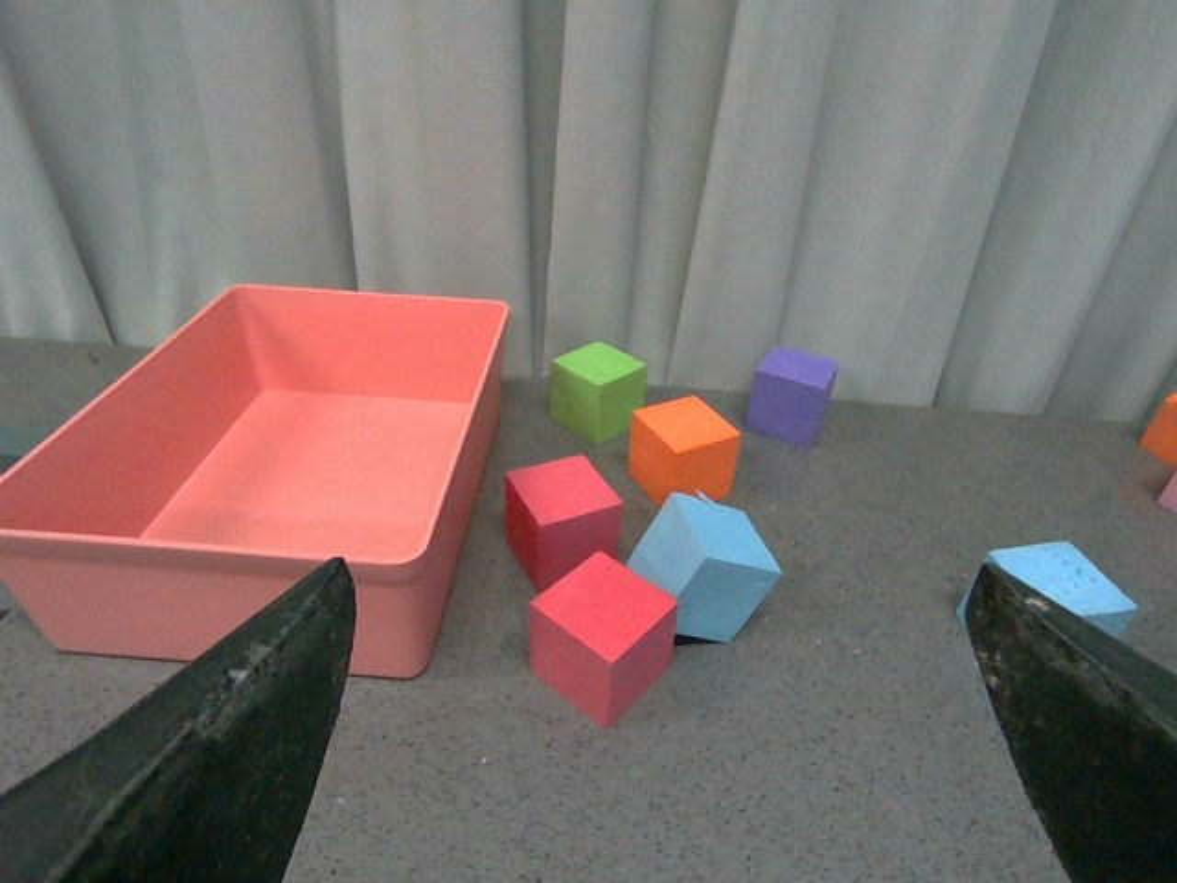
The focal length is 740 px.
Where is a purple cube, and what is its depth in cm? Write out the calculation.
Position in the image: (795, 381)
Edges: (777, 436), (803, 352)
Apparent size = sqrt((803 - 777)**2 + (436 - 352)**2) = 88 px
Physical size ~ 7.9 cm
Depth = focal length * physical size / apparent size = 740 * 7.9 / 88 = 66.4 cm
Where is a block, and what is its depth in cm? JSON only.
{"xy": [602, 624], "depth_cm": 39.1}
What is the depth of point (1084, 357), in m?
0.708
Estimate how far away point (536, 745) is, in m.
0.393
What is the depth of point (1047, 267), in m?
0.649
